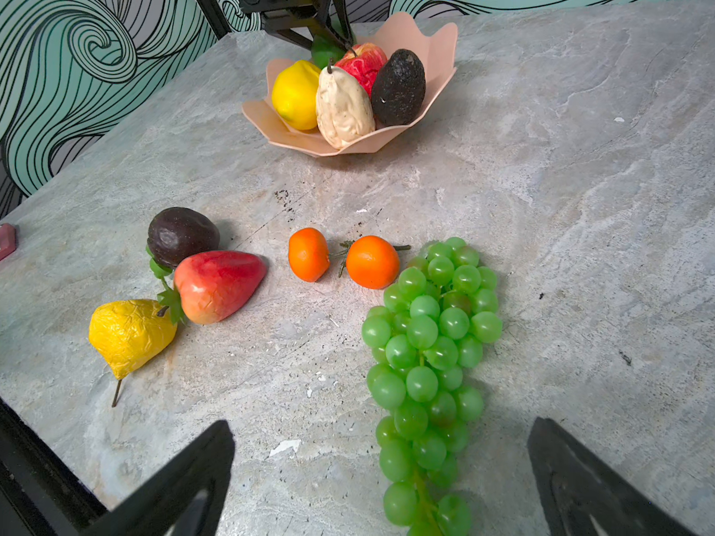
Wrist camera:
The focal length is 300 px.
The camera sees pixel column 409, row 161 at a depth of 33.1 cm.
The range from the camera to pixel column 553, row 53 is 36.5 cm.
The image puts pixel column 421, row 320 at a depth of 17.1 cm.
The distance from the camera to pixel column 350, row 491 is 18.8 cm.
